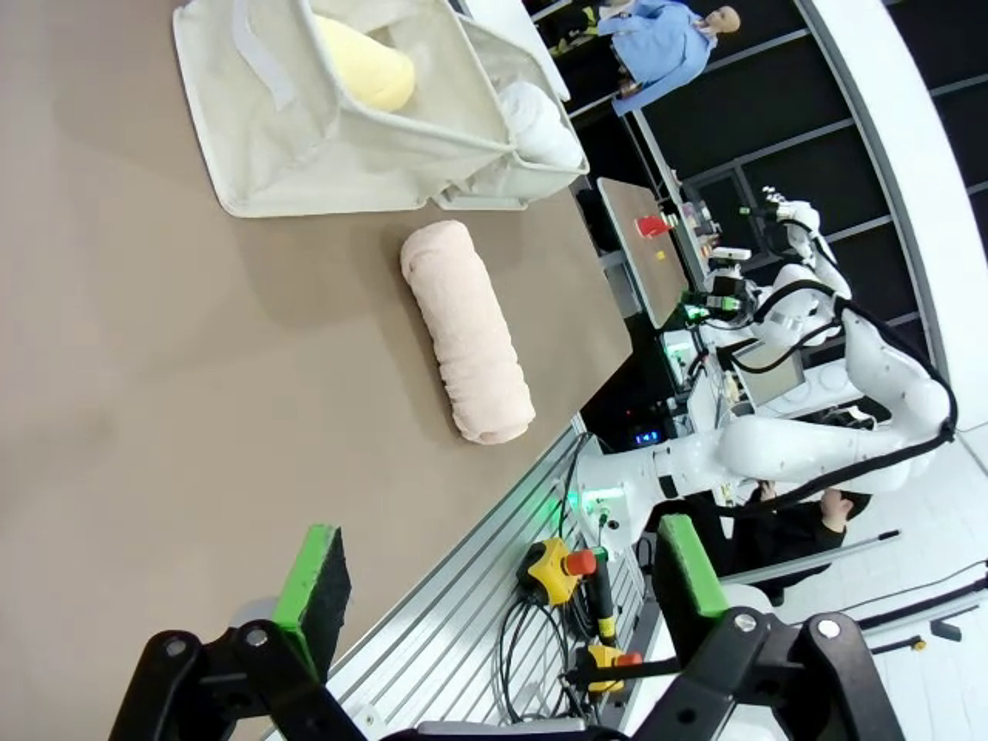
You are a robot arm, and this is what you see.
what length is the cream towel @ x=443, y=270 approximately 21.3 centimeters
